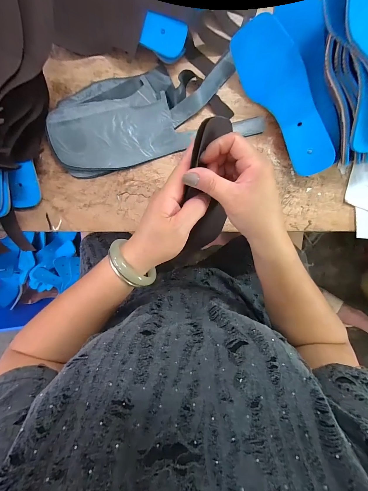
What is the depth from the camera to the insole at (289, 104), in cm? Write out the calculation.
Opposite edges: (251, 19), (310, 176)
Physical size across the line of sight ≈ 25.4 cm
Apparent size = √((310 - 251)² + (176 - 19)²) = 168 px
Focal length ≈ 220 px
Distance = focal length × physical size / apparent size = 220 × 25.4 / 168 = 33.3 cm
